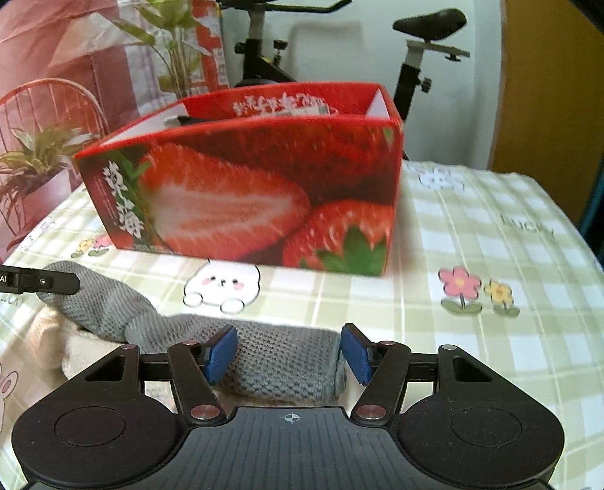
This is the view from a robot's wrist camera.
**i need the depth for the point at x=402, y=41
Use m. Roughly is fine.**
0.80 m

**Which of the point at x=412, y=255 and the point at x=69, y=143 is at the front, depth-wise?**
The point at x=412, y=255

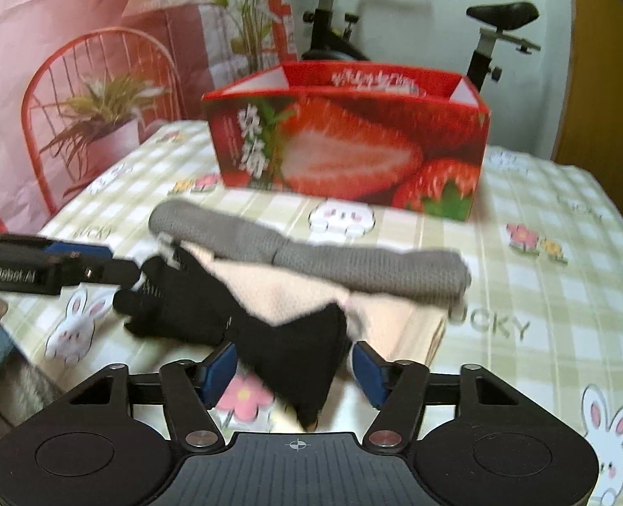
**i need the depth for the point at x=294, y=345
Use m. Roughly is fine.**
0.19 m

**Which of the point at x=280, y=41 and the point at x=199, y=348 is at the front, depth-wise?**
The point at x=199, y=348

